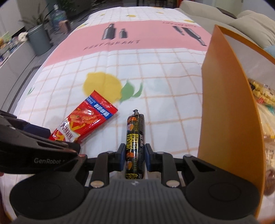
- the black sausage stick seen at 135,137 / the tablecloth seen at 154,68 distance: 174 millimetres
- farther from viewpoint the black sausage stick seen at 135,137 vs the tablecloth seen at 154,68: the tablecloth
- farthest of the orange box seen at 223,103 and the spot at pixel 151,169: the orange box seen at 223,103
